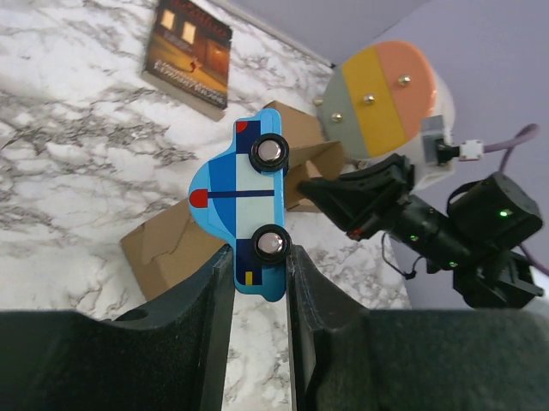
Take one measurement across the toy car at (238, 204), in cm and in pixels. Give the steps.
Actual span: about 7.3 cm
Endpoints: (237, 119), (241, 292)
Span in pixels = sqrt((241 - 237)^2 + (292 - 119)^2) = 173 px
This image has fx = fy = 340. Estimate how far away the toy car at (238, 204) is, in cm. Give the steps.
Depth = focal length * actual span / span in pixels = 340 * 7.3 / 173 = 14.3 cm
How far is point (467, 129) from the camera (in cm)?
78.7
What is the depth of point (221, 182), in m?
0.142
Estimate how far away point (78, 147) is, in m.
0.355
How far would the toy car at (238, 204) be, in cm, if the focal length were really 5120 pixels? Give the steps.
Depth = focal length * actual span / span in pixels = 5120 * 7.3 / 173 = 216.0 cm
